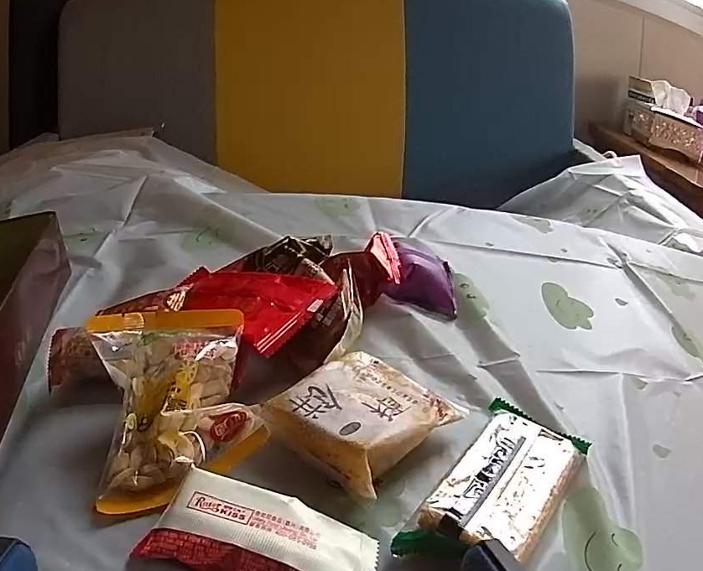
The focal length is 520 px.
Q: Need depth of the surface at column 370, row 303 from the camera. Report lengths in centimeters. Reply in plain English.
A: The estimated depth of the surface at column 370, row 303 from the camera is 33.7 cm.
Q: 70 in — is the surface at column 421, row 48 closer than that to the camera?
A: yep
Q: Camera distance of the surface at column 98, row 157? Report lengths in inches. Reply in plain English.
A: In this image, the depth of the surface at column 98, row 157 is roughly 24.7 in.
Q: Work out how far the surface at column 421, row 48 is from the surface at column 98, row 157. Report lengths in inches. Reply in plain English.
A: The actual distance between the surface at column 421, row 48 and the surface at column 98, row 157 is close to 25.8 in.
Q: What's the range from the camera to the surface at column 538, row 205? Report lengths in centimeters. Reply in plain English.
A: The surface at column 538, row 205 appears at a camera distance of 93.1 cm.
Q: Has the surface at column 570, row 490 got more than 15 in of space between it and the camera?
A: nope
